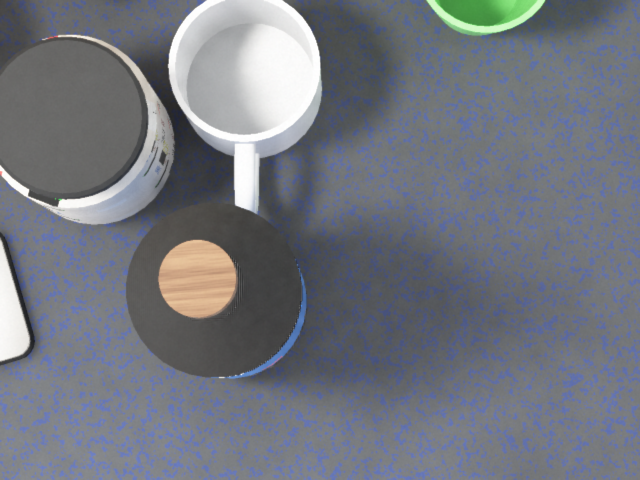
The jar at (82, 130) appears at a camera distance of 1116 mm.
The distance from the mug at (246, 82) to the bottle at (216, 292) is 320 mm.
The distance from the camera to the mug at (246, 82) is 1258 mm.
